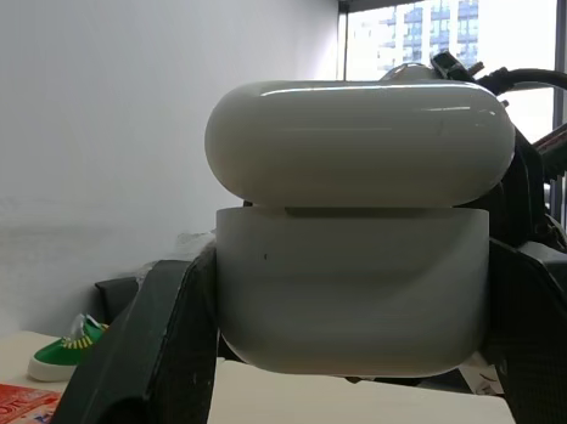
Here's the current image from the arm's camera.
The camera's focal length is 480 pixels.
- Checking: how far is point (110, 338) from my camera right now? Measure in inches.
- About 2.6 inches.
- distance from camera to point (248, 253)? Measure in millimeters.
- About 87 millimeters.
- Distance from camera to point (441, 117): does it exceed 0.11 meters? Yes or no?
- No.
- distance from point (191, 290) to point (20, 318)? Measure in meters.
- About 0.938 meters.
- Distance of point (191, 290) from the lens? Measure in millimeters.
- About 80 millimeters.
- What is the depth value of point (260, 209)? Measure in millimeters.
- About 87 millimeters.
